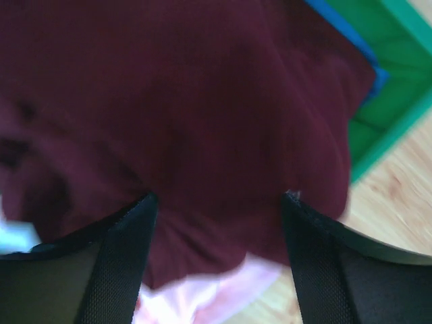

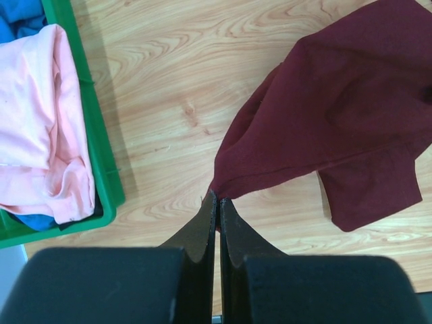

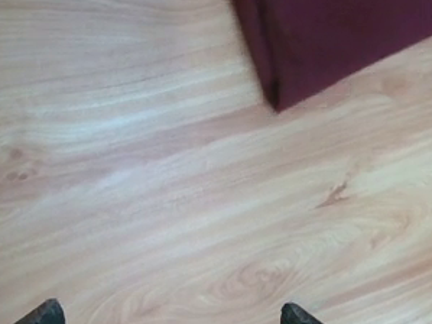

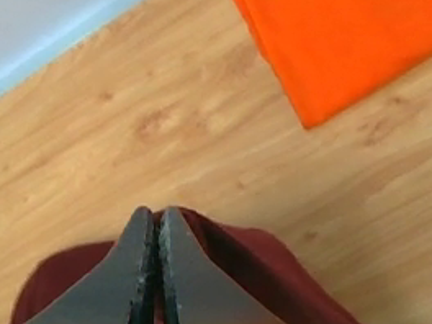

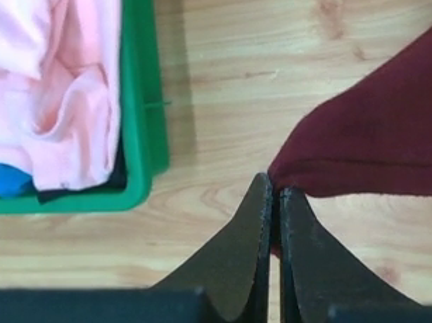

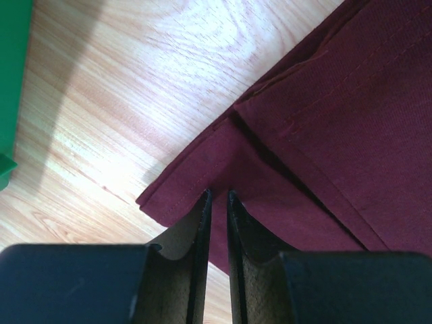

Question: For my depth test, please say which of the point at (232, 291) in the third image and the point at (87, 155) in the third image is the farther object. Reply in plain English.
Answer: Of the point at (232, 291) in the third image and the point at (87, 155) in the third image, the one farther from the camera is the point at (232, 291) in the third image.

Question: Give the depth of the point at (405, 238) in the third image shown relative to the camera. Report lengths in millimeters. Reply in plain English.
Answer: The distance from the camera to the point at (405, 238) in the third image shown is 397 millimeters.

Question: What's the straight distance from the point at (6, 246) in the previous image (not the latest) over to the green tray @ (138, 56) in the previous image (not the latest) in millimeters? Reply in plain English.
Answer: Between the point at (6, 246) in the previous image (not the latest) and the green tray @ (138, 56) in the previous image (not the latest), the distance is 213 millimeters.

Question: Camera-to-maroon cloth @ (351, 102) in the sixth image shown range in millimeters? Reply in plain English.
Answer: Along the camera's viewing axis, the maroon cloth @ (351, 102) in the sixth image shown is 105 millimeters out.

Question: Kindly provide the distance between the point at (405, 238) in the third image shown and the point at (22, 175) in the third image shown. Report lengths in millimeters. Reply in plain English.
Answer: The distance of the point at (405, 238) in the third image shown from the point at (22, 175) in the third image shown is about 264 millimeters.

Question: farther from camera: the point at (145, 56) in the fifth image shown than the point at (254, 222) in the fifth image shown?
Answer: yes

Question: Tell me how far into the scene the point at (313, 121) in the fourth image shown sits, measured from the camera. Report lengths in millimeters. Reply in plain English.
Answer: Looking through the camera, the point at (313, 121) in the fourth image shown is about 588 millimeters away.

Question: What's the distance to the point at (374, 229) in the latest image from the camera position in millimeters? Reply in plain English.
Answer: The estimated depth of the point at (374, 229) in the latest image from the camera is 138 millimeters.

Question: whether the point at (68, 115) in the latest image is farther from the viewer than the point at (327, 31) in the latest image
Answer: yes

